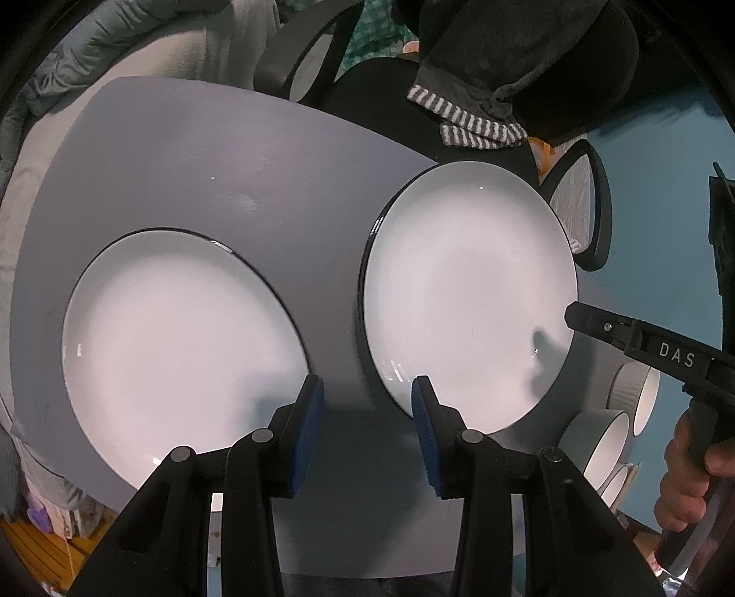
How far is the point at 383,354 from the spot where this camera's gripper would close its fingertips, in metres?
0.033

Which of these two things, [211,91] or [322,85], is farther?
[322,85]

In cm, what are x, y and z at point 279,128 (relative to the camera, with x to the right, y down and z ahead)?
(-6.0, -12.7, 16.0)

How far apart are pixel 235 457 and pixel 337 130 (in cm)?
19.9

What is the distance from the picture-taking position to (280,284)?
0.169 m

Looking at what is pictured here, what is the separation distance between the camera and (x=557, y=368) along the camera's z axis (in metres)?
0.177

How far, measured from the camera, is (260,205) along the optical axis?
0.162 meters

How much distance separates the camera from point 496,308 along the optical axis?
197 millimetres

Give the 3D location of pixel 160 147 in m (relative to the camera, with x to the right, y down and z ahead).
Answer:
(-0.149, -0.118, 0.138)

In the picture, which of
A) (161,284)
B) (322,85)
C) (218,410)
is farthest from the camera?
(322,85)

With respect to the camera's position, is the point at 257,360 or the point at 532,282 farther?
the point at 532,282

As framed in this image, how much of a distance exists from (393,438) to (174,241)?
0.195m

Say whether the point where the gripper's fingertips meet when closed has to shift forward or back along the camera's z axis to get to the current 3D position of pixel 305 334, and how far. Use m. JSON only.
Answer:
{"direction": "forward", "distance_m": 0.044}

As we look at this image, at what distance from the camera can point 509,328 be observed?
0.200 meters

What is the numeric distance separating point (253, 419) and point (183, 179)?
0.166 m

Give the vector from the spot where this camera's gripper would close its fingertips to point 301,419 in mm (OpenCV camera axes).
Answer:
(-22, 3, -40)

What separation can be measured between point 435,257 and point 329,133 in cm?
11.5

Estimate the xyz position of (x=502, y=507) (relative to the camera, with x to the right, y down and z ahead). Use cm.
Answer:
(3.2, 4.6, 4.8)

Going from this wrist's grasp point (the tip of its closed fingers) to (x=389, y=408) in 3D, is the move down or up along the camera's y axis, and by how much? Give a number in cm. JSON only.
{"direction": "down", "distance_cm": 3.4}

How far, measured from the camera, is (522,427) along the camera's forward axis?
0.760 feet

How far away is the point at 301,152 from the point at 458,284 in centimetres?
14.0

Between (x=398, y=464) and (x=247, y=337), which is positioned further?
(x=398, y=464)

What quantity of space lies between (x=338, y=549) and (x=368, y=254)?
0.255 m

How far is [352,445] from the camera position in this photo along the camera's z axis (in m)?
0.188

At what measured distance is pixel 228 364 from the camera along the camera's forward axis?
0.157m

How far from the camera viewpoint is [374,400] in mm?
189

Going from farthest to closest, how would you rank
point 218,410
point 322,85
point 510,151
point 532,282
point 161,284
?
point 510,151 > point 322,85 > point 532,282 > point 218,410 > point 161,284
